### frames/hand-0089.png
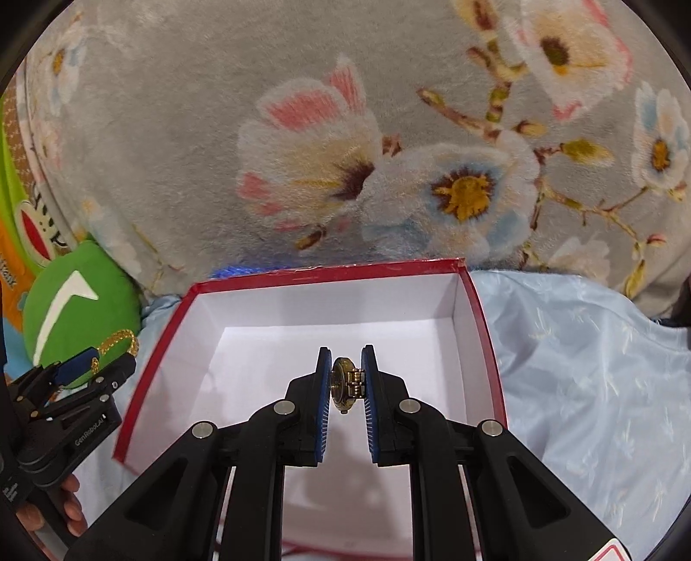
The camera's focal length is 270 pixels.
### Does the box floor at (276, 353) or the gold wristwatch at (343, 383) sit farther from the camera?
box floor

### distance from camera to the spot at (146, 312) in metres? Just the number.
0.463

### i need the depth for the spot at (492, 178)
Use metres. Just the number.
0.232

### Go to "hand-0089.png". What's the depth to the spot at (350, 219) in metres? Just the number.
0.309

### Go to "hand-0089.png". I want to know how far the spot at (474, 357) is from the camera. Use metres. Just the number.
0.206

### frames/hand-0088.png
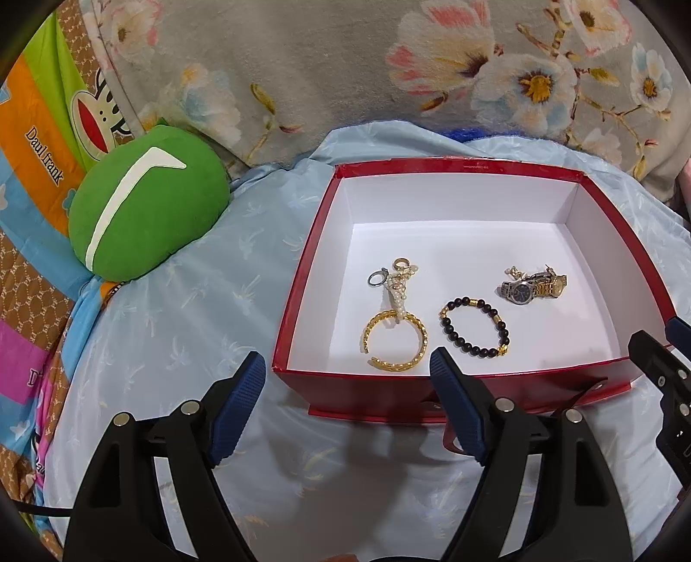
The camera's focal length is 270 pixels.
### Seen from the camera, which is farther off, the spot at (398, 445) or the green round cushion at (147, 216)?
green round cushion at (147, 216)

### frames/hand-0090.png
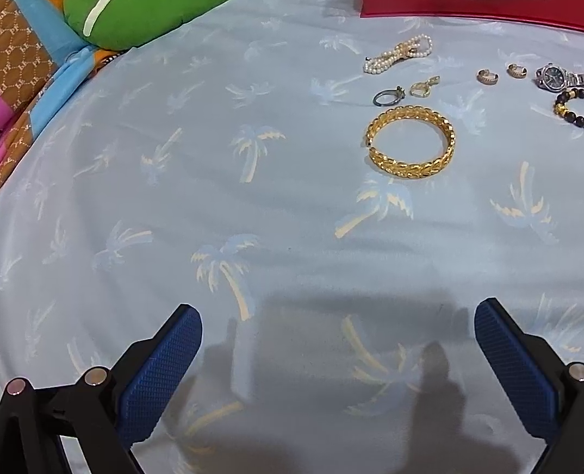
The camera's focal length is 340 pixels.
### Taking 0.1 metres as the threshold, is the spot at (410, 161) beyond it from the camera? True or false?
True.

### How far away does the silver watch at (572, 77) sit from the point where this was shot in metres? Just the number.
0.186

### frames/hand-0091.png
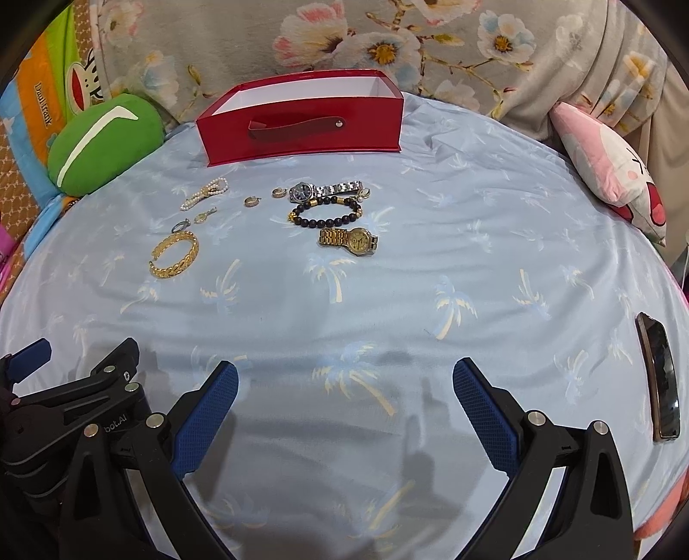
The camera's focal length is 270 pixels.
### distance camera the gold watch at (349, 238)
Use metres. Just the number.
0.226

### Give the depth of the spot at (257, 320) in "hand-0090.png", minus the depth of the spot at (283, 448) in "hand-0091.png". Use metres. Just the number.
0.033

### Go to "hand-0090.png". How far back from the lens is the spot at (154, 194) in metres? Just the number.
0.231

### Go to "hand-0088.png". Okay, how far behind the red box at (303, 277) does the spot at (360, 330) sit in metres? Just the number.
0.055

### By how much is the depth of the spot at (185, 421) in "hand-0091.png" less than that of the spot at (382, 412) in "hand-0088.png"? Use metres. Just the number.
0.110

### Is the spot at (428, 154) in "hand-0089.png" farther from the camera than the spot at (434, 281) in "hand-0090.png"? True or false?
True.

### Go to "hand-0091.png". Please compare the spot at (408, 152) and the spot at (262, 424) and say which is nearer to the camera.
spot at (262, 424)

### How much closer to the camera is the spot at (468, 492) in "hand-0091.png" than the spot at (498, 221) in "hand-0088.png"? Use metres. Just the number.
0.190

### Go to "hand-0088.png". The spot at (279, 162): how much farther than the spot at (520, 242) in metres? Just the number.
0.223

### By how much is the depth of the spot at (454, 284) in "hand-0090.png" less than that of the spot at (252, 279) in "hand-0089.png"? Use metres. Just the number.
0.150

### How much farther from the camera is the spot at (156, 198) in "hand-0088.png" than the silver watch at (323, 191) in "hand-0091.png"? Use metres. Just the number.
0.073

